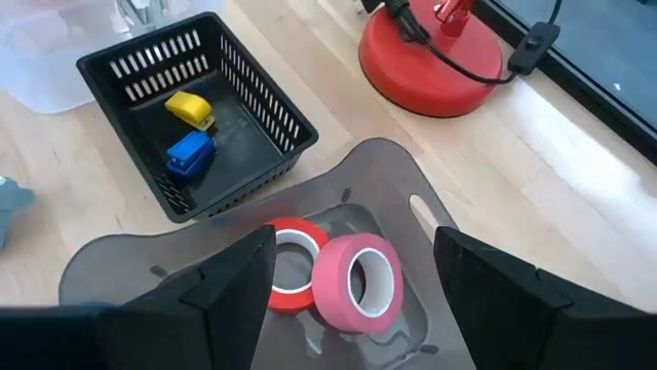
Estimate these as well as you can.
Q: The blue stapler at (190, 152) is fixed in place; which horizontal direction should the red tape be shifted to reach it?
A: left
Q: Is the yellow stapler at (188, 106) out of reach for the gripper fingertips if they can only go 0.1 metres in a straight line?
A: Yes
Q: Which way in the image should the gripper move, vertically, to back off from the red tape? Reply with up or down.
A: up
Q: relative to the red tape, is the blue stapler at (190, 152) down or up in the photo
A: up
